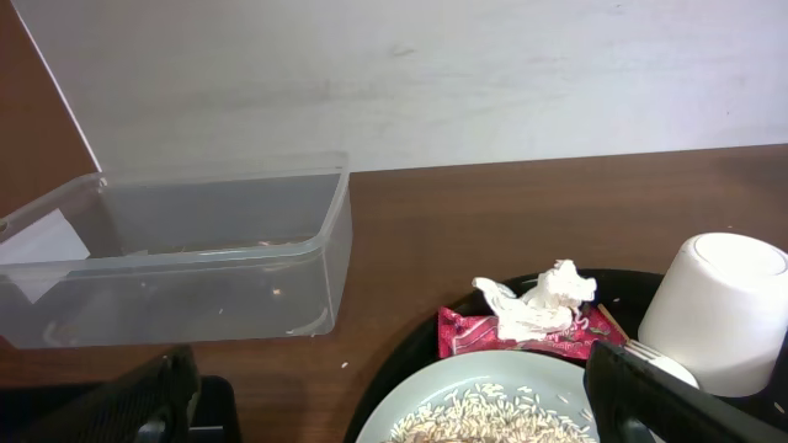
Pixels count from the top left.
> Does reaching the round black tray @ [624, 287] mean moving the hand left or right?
right
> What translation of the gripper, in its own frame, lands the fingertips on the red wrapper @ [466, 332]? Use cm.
5.4 cm right, 13.5 cm down, 16.4 cm forward
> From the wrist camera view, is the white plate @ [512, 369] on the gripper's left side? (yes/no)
no
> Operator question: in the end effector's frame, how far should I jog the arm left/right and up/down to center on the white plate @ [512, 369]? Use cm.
8.1 cm right, 13.8 cm down
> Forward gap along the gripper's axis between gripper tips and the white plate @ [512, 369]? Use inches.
~5.1 in
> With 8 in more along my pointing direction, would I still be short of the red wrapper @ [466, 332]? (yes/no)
no
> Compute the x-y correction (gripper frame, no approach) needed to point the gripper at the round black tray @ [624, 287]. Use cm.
19.2 cm right, 12.2 cm down
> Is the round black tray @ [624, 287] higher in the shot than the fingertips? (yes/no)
yes
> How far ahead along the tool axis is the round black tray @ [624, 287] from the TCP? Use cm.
~20.3 cm
